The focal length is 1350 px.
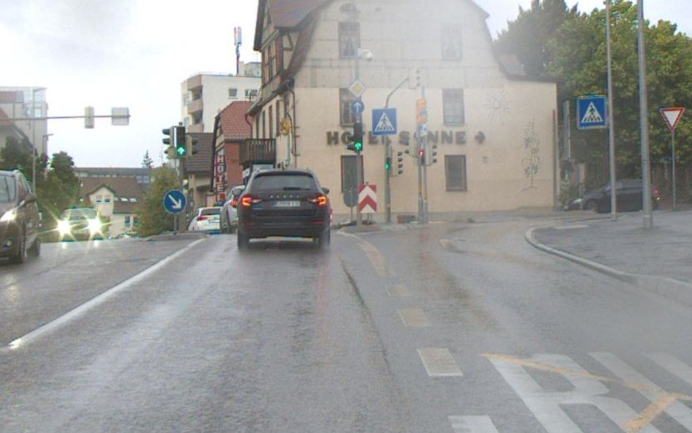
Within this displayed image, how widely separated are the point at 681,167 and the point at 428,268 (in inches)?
1259

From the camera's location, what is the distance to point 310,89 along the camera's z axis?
2492 inches

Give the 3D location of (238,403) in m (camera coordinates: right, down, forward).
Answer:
(-0.67, 1.11, 8.57)

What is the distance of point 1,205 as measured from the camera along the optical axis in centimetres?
2415

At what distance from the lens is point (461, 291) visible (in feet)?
125

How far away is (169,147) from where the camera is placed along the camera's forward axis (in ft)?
129

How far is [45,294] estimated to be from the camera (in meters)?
17.0

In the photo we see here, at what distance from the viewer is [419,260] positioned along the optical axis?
130 feet

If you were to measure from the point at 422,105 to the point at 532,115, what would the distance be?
12494mm

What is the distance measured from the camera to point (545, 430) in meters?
7.62

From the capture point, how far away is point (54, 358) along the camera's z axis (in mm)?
10785

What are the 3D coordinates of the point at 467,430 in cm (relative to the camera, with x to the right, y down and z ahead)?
(68, 114, 759)

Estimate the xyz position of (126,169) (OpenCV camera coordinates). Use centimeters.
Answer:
(-563, -116, 3494)

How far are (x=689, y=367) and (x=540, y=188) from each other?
5596cm

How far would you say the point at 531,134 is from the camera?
65366mm
